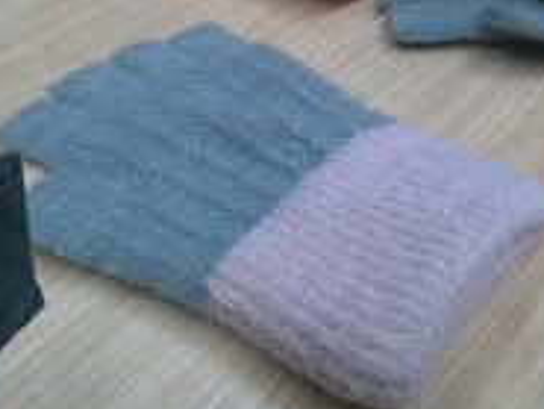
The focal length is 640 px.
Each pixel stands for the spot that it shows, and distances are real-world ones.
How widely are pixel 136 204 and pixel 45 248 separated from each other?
2.8 centimetres

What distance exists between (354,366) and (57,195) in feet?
0.312

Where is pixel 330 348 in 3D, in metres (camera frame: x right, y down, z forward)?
(0.012, 0.029, 0.132)

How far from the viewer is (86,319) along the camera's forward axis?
0.158m

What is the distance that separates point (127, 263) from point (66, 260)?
0.023 meters

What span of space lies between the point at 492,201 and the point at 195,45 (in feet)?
0.417

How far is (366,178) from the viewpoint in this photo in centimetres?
16.4

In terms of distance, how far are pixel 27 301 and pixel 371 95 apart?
0.515 ft

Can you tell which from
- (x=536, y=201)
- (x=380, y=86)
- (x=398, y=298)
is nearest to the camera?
(x=398, y=298)

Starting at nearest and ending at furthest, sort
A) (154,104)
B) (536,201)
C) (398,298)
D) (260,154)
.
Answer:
(398,298) < (536,201) < (260,154) < (154,104)

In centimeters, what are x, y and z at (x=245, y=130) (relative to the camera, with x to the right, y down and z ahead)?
(-0.8, -2.2, 19.2)

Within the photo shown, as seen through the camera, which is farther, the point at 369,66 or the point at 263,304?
the point at 369,66

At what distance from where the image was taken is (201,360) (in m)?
0.148

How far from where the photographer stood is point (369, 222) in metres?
0.152

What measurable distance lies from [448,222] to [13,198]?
9.8cm

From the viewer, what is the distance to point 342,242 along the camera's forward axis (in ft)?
0.490

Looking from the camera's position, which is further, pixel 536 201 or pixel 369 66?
pixel 369 66

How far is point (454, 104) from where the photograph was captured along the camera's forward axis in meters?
0.217

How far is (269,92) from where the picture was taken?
20.7cm

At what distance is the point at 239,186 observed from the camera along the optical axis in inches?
6.86

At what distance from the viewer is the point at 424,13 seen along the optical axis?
252 millimetres

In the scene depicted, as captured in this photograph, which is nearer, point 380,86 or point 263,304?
point 263,304

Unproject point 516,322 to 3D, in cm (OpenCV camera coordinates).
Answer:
(5.8, 2.8, 15.3)
